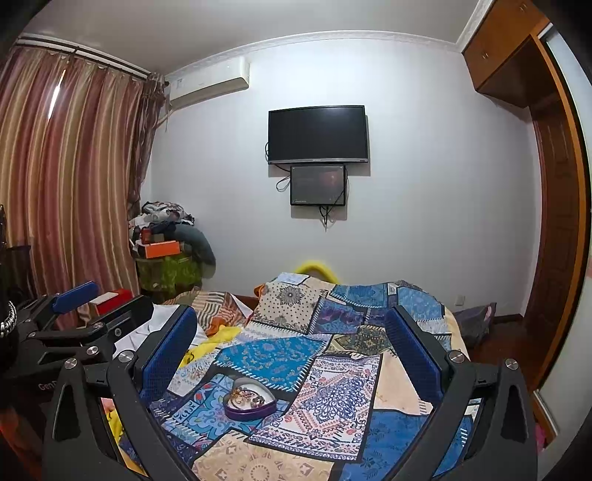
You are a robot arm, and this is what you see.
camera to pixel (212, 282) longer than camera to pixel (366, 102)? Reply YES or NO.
YES

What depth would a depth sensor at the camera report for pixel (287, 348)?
Approx. 59cm

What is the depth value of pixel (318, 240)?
Approx. 170cm

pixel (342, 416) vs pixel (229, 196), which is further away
Pixel (229, 196)

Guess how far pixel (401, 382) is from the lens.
Approx. 38cm

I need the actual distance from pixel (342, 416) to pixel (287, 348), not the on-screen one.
Approx. 31cm

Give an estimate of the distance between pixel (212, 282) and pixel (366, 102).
Approx. 201cm

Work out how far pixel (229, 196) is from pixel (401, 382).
Approx. 177cm

